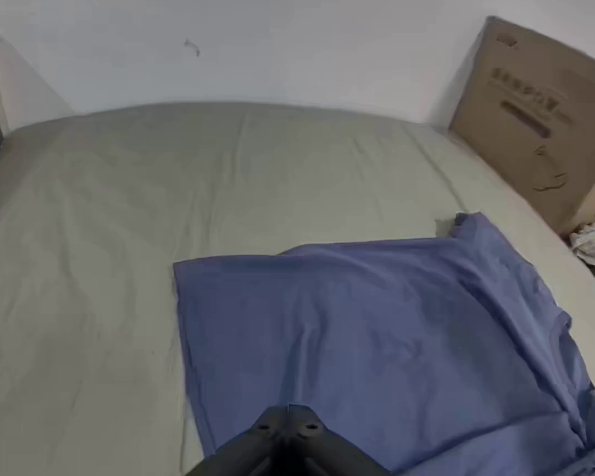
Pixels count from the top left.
Input: Could you estimate how far the spot at pixel [205, 328] is from the camera? Give it in centimeters. Round it.
Output: 31
Input: Range to the spot at pixel [227, 376]? Give it in centimeters. Round it.
Output: 27
Input: Figure out whether the spot at pixel [121, 462] or the spot at pixel [494, 408] is nearer the camera.
Output: spot at pixel [121, 462]
Input: From the viewpoint of this shot, is the spot at pixel [77, 223] under 30 cm away? Write 1 for yes and 0 for no.
Output: 0
Input: whether the spot at pixel [326, 278] is farther from the viewer than the spot at pixel [512, 180]
Write 1 for yes and 0 for no.
Output: 0
